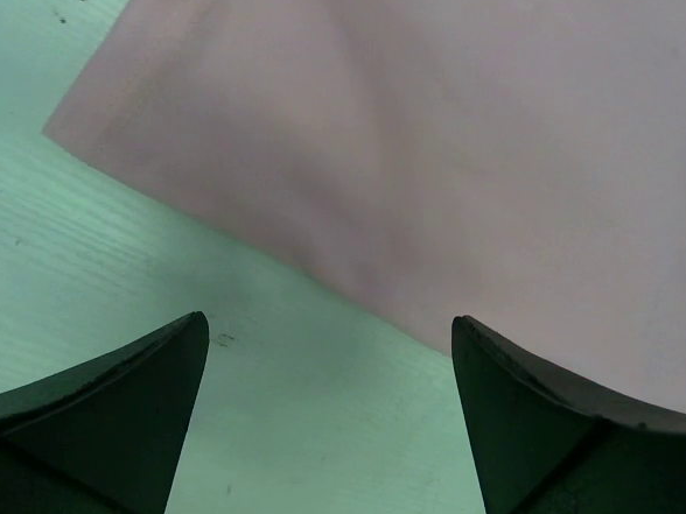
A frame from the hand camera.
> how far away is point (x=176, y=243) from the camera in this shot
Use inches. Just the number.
7.1
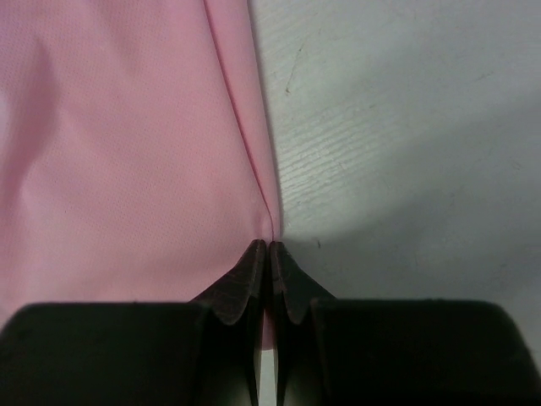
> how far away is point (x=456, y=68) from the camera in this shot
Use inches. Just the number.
4.9
